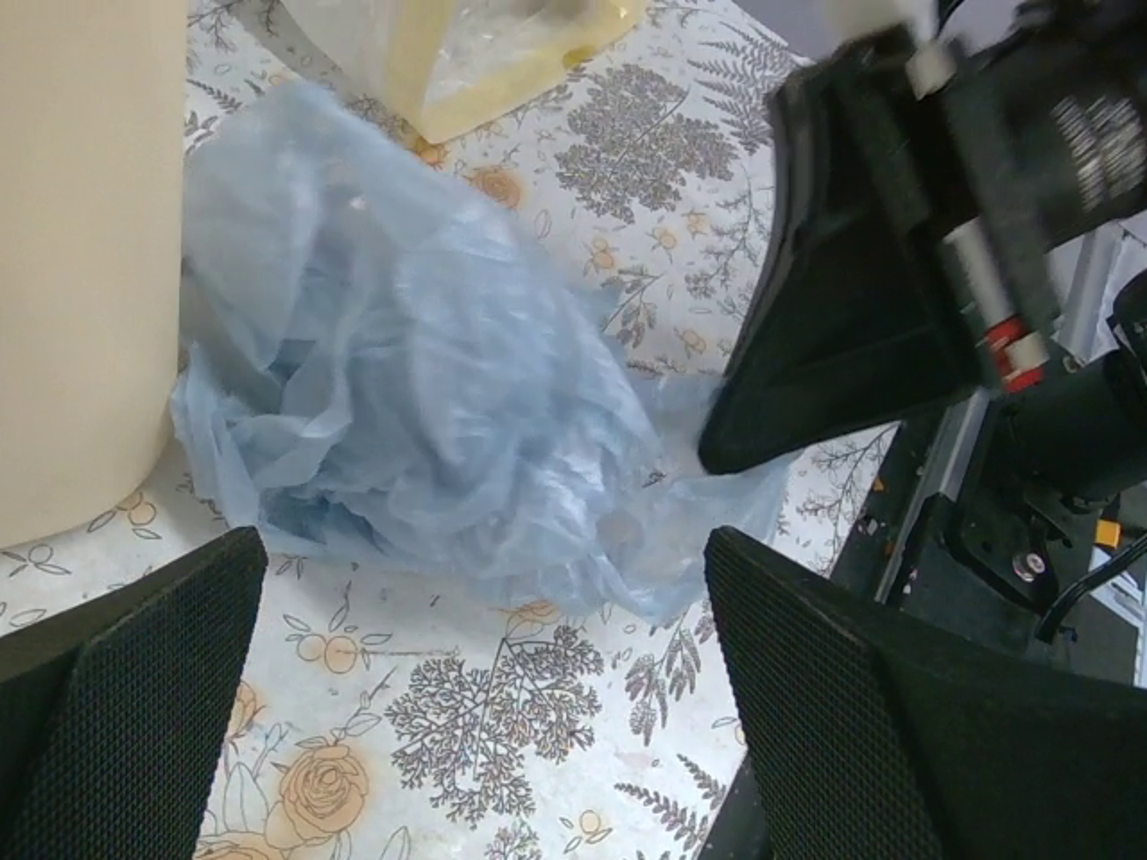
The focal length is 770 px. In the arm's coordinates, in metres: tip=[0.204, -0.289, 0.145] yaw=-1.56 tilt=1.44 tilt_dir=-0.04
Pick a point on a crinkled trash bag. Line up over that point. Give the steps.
Crinkled trash bag: pixel (518, 491)
Where the gripper would land: (370, 696)
Gap right in the picture ≈ 0.021 m
Gap up in the picture ≈ 0.033 m
Picture right, in the arm's axes = (cos(yaw), sin(yaw)) = (cos(-1.56), sin(-1.56)) = (0.011, -1.000)
Picture up, in the arm's axes = (-sin(yaw), cos(yaw)) = (1.000, 0.011)
Move = gap right * picture right + gap up * picture up = 0.021 * (0.011, -1.000) + 0.033 * (1.000, 0.011) = (0.033, -0.021) m
Target = tip + move = (0.204, -0.289) + (0.033, -0.021) = (0.237, -0.310) m
Distance to move = sqrt(0.033^2 + (-0.021)^2) = 0.039 m
Lined up before the move (within 0.02 m)? 0.039 >= 0.02, so no
